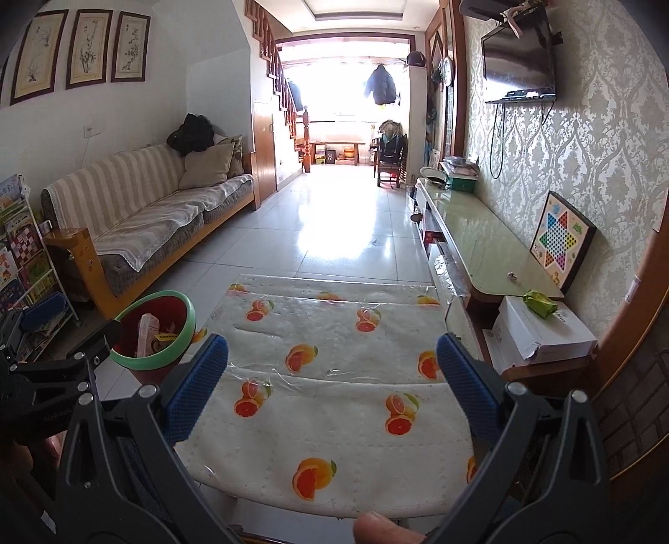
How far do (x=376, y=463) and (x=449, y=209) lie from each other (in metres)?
1.315

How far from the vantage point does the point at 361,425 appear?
0.333 metres

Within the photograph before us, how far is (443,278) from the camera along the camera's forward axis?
979 millimetres

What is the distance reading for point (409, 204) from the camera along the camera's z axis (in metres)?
2.448

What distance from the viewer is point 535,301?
1.872ft

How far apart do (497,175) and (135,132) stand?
2.752 meters

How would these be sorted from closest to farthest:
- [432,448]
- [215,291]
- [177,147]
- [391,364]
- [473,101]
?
[432,448] → [391,364] → [215,291] → [473,101] → [177,147]

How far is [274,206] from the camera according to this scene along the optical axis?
256.3 centimetres

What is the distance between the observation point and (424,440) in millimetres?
297

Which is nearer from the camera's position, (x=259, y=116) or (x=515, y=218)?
(x=515, y=218)

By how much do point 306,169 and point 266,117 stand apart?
63.03 inches

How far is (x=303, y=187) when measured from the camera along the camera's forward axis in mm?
3206

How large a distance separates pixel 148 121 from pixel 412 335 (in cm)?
257.3

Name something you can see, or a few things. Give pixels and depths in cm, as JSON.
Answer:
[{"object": "table", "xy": [335, 377], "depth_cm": 41.5}, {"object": "white box", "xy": [544, 331], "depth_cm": 49.2}, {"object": "green packet", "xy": [540, 304], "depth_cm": 55.8}]

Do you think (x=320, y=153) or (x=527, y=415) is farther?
(x=320, y=153)

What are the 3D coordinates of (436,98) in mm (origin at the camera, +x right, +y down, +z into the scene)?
(1217, -1908, 2391)

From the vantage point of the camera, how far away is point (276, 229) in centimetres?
205.6

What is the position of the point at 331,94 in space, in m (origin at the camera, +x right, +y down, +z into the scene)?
(-0.016, -2.830, 3.698)
